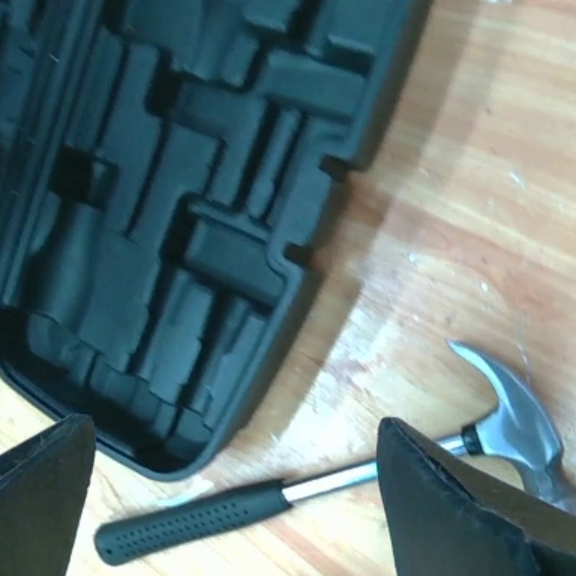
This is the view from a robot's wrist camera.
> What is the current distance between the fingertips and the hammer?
11.0 centimeters.
